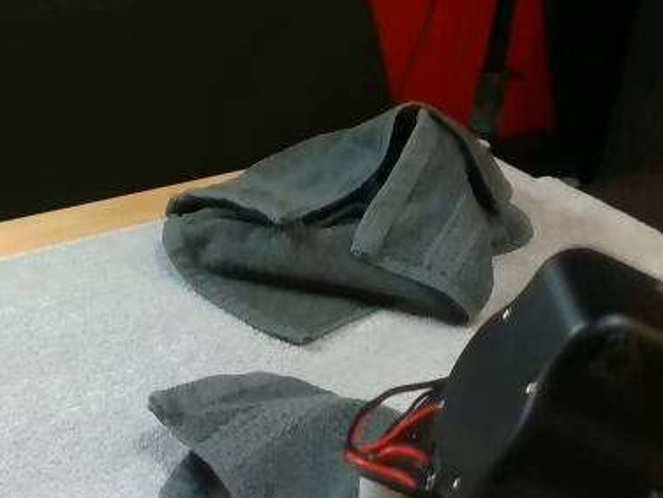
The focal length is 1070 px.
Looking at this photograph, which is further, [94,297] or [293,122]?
[293,122]

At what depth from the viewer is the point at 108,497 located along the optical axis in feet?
1.75

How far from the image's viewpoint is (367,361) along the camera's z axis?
661 mm

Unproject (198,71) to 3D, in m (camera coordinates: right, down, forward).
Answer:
(-0.124, -0.165, 1.008)

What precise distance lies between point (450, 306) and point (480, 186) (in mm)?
109

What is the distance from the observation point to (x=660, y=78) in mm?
1247

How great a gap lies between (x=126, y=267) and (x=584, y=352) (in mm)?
532

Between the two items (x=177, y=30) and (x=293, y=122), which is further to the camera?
(x=293, y=122)

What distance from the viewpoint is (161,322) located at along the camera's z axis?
68.1 centimetres

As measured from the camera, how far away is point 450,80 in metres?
1.22

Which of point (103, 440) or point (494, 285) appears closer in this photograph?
point (103, 440)

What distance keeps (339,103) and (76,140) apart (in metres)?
0.30

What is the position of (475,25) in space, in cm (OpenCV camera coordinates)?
(15.6, -24.2, 120.3)

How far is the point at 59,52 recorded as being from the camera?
90.8cm

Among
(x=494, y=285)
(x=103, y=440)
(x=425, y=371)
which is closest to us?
(x=103, y=440)

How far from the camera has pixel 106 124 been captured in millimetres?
970

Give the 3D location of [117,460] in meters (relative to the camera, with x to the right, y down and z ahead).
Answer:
(-0.114, 0.112, 0.560)

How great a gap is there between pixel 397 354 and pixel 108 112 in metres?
0.43

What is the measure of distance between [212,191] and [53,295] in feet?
0.43

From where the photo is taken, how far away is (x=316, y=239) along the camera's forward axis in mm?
696

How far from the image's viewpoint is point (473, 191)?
2.521 ft

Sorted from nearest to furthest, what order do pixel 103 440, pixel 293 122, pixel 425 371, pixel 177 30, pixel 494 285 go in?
pixel 103 440 → pixel 425 371 → pixel 494 285 → pixel 177 30 → pixel 293 122

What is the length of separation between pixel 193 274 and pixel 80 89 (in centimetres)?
29.1
